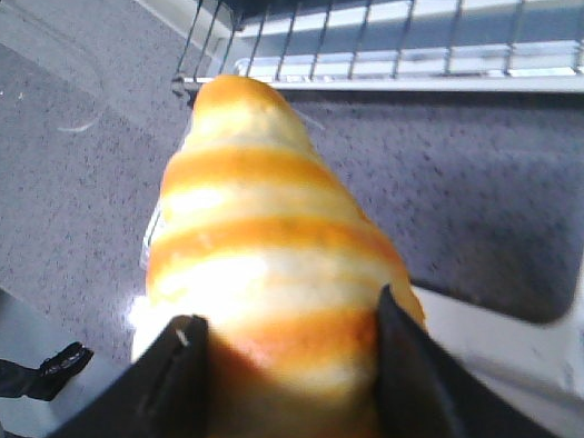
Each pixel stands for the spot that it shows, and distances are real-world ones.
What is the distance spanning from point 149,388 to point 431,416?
1.64 inches

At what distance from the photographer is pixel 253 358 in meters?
0.100

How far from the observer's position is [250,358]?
3.92 inches

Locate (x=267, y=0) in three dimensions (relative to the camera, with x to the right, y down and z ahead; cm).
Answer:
(-1.6, -14.2, 35.2)

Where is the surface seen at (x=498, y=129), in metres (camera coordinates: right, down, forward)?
(0.101, -0.044, 0.270)

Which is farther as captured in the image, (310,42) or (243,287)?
(310,42)

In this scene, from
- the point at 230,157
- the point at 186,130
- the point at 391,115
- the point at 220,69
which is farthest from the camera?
the point at 186,130

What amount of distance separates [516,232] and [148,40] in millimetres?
415

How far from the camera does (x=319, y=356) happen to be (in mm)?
99

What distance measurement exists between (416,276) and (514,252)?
0.046 meters

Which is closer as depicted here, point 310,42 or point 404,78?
point 404,78

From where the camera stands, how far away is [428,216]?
0.908 ft

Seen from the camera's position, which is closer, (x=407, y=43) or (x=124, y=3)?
(x=407, y=43)

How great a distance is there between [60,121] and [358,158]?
1.341 feet

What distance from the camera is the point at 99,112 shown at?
21.36 inches

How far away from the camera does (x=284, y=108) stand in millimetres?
149

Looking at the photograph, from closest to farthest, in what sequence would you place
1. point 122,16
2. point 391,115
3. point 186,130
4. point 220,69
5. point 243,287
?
point 243,287, point 391,115, point 220,69, point 186,130, point 122,16

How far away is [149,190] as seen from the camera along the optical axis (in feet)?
1.446

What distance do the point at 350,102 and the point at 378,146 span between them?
0.040 meters

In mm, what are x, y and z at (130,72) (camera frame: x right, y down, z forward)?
(-158, -143, 531)

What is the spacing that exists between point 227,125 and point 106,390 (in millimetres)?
80

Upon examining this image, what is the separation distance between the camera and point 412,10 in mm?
277

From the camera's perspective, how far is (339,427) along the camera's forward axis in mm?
100
